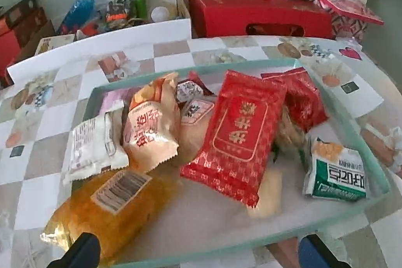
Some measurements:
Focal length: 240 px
[request] Depth check: which is nearer the camera, the green-and-white packet at (339, 176) or the smaller red packet at (304, 101)?
[reply] It's the green-and-white packet.
[request] Give me the depth of the large red packet at (234, 144). (in centimetres)
[reply] The camera is 17.5 cm from the large red packet at (234, 144).
[request] Does the large red packet at (234, 144) measure less than 4 cm from side to side? (yes/no)
[reply] no
